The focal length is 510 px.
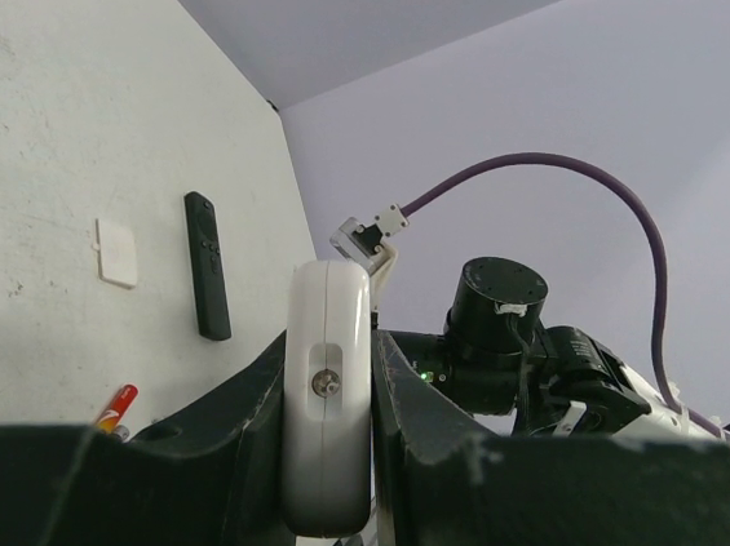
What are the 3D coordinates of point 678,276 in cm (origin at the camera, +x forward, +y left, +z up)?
(80.3, -49.6, -0.6)

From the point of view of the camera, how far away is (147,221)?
428 millimetres

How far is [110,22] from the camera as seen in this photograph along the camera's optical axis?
47.2 centimetres

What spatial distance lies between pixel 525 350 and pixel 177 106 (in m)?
0.447

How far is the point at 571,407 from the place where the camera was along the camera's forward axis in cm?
34.0

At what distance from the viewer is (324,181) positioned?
3.175 ft

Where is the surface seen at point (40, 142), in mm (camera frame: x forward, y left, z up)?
(334, 217, 87)

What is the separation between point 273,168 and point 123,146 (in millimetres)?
410

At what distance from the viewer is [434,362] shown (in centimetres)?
35.6

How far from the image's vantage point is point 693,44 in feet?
2.793

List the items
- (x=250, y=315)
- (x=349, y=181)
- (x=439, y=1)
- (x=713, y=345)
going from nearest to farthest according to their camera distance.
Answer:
1. (x=250, y=315)
2. (x=713, y=345)
3. (x=439, y=1)
4. (x=349, y=181)

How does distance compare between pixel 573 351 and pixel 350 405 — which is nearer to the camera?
pixel 350 405

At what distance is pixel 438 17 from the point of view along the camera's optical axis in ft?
2.895

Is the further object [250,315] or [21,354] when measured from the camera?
[250,315]

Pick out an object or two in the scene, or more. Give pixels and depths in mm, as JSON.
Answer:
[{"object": "black remote", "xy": [207, 283], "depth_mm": 468}]

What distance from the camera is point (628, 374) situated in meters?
0.384

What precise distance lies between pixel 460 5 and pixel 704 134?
454 mm

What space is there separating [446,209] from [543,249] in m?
0.179
